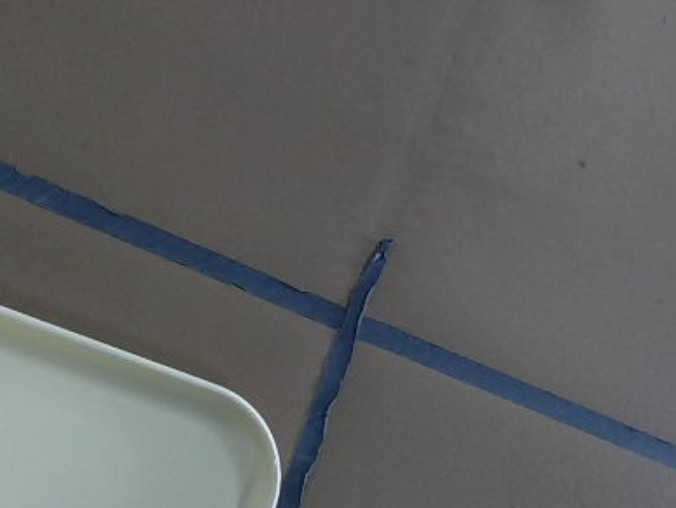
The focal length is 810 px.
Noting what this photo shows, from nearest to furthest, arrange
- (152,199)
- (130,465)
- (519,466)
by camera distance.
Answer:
1. (130,465)
2. (152,199)
3. (519,466)

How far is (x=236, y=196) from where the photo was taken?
1.064 feet

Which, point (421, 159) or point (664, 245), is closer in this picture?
point (421, 159)

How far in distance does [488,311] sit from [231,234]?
11.4 centimetres

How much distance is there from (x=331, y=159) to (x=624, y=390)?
0.166 metres

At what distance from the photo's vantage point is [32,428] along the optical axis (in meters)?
0.282

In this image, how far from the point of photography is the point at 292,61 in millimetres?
343

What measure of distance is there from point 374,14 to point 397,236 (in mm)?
98

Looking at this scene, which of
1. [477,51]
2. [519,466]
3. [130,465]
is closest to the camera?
[130,465]

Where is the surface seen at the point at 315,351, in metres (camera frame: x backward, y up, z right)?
(-0.321, -0.039, -0.009)

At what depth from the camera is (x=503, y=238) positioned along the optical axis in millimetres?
356

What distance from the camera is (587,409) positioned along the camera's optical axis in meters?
0.352

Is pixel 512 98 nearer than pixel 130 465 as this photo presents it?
No

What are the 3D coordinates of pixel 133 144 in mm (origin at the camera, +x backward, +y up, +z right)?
(-316, 42, -78)

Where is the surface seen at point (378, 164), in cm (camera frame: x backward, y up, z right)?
(-34.5, 3.7, 1.7)

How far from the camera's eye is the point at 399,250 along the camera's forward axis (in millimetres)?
340

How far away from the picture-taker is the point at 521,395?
34.4 centimetres

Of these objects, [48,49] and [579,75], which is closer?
[48,49]

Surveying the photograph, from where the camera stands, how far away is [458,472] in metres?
0.328

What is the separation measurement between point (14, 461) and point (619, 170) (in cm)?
28.6

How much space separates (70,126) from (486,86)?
0.178 metres

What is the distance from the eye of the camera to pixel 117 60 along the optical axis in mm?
321

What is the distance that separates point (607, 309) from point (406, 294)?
0.097 m
